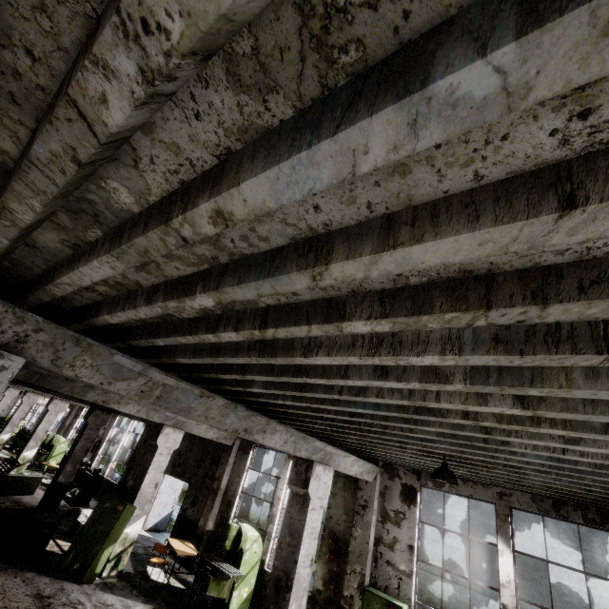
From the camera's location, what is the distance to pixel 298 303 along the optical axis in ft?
7.09

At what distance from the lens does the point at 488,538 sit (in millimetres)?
13938

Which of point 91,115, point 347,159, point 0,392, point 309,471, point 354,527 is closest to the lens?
point 347,159

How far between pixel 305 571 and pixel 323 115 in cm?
736

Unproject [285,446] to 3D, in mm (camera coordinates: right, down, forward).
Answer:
(-354, 2717, 5816)

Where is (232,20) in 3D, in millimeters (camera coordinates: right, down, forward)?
(-184, -727, 780)

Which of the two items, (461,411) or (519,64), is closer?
(519,64)

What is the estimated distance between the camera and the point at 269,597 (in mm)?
5543

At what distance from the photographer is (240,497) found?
11.0 m

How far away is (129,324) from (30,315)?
35.4 inches

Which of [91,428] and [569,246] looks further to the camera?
[91,428]

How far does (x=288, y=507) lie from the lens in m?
6.22

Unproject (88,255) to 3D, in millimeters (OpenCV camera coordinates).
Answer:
(-1515, -343, 2131)

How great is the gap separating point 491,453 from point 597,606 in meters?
14.4

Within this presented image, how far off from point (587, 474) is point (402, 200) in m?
4.85

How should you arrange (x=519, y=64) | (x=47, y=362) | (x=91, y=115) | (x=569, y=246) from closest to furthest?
(x=519, y=64), (x=91, y=115), (x=569, y=246), (x=47, y=362)

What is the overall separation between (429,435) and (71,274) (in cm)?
441

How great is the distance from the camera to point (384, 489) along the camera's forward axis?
8.36 meters

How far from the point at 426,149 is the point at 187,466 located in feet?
49.9

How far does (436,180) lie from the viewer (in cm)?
112

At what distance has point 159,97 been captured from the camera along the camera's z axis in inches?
40.0

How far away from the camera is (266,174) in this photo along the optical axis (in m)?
1.08

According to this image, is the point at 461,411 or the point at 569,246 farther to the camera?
the point at 461,411
